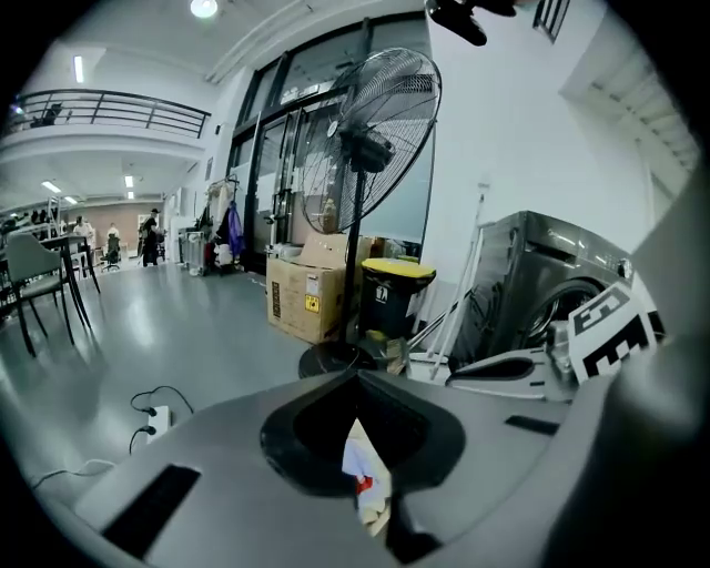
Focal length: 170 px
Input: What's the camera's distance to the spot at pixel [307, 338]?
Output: 1.03 m
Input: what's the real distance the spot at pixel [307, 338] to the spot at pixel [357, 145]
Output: 1.05 m
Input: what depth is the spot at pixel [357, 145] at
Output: 0.51 m
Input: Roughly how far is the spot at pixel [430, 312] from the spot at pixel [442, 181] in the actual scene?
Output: 0.97 m
